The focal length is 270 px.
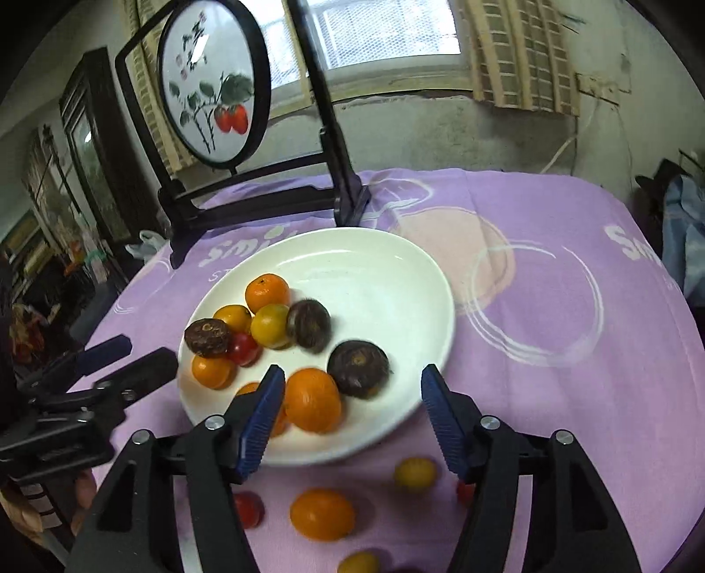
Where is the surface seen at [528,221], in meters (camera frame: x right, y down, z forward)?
(0.214, -0.097, 0.273)

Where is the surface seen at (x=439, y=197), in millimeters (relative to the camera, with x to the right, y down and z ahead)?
(119, -144, 347)

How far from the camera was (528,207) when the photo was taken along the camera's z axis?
0.957ft

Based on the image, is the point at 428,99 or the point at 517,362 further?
the point at 428,99

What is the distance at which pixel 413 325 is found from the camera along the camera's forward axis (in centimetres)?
22.0

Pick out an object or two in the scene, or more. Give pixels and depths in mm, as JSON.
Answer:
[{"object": "white plate", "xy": [387, 264], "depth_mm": 269}]

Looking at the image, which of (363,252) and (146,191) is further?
(146,191)

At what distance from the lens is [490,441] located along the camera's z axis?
6.6cm

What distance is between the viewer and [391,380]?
19.4cm

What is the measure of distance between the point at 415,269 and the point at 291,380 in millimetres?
149

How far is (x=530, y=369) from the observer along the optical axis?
0.551 feet

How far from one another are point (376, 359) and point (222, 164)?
374 millimetres

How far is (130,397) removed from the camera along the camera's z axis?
88mm

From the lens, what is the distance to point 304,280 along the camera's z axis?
11.68 inches

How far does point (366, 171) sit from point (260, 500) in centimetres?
51.5

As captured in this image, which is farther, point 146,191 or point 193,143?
point 146,191

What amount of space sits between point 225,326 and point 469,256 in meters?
0.241

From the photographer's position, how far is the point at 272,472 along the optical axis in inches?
6.48
